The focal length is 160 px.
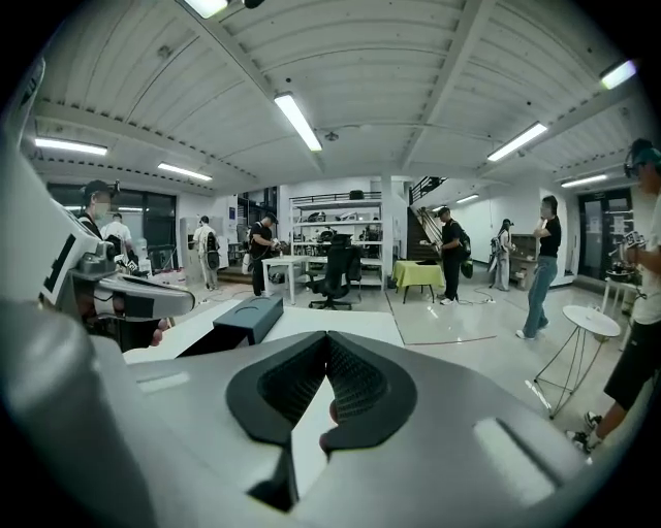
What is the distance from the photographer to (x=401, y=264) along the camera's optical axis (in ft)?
8.395

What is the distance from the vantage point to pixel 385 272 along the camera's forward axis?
10.928 ft

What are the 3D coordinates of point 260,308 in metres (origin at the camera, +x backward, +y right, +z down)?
(-0.512, -0.245, 0.181)

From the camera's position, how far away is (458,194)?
398.2 centimetres

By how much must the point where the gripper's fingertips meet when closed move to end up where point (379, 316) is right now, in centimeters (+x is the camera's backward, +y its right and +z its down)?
(-47.7, 20.4, 17.9)

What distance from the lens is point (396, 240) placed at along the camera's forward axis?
5.169 m

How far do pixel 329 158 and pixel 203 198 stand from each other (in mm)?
4180

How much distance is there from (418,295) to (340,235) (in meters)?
2.064

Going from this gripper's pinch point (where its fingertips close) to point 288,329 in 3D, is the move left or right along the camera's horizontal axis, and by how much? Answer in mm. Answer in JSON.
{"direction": "left", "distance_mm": 137}

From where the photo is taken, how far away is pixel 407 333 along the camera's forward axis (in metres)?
1.653

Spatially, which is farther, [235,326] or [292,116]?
[292,116]

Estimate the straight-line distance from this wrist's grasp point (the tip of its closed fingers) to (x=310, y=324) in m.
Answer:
0.481

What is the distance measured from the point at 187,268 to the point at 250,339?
4.826 m

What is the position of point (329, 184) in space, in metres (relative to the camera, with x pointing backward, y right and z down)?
(-5.623, 0.001, -2.832)

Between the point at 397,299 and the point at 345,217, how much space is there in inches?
75.73

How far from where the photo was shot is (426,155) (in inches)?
103.88

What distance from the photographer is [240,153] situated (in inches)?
99.45

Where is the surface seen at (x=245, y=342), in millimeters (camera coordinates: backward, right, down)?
(-363, -230, 232)

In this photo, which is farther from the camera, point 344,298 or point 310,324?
point 344,298

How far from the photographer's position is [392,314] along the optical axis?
2143mm

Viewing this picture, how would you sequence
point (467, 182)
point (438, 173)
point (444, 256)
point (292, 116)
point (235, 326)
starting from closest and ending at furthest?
point (235, 326), point (292, 116), point (444, 256), point (438, 173), point (467, 182)

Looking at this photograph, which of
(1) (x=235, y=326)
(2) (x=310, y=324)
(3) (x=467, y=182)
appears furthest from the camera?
(3) (x=467, y=182)

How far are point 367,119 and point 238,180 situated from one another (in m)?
3.889

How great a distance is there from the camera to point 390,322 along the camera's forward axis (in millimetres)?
533

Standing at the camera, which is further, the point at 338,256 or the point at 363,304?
the point at 363,304

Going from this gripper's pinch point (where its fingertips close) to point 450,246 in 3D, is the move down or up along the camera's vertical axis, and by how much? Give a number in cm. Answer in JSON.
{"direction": "up", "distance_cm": 23.0}

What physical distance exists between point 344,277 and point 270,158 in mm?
2978
